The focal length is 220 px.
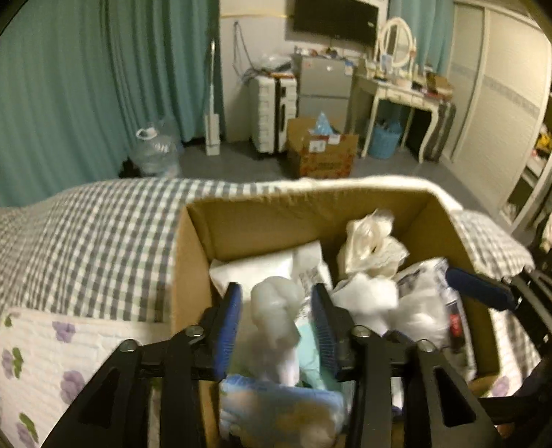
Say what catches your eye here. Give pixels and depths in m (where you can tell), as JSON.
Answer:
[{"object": "wall television", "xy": [333, 20]}, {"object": "cardboard box", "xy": [195, 242], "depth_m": 0.150}, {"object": "white dressing table", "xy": [395, 93], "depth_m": 1.343}, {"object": "checked bedspread", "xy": [93, 235], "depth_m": 0.232}]

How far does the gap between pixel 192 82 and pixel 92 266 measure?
182.5cm

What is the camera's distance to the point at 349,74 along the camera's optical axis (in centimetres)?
129.5

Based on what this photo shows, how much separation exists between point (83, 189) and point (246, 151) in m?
1.569

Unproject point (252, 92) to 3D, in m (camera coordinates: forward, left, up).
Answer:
(1.408, 0.166, 0.941)

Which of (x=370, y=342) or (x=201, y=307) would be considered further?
(x=201, y=307)

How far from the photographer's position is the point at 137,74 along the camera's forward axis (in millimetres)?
1262

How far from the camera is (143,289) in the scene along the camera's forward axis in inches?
7.73

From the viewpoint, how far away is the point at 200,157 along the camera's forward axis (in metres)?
1.720

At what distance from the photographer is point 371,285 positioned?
13.4cm

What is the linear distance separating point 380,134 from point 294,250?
5.967ft

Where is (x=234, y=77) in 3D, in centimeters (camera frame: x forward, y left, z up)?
(149.9, 32.5, 117.4)

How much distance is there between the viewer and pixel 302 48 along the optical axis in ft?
4.283

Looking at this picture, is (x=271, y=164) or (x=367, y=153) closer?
(x=271, y=164)

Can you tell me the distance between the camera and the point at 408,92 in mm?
1331

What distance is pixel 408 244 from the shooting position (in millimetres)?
209

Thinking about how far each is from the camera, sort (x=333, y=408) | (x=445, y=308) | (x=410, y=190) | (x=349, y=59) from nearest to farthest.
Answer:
(x=333, y=408)
(x=445, y=308)
(x=410, y=190)
(x=349, y=59)

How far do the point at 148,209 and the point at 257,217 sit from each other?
18.7 cm
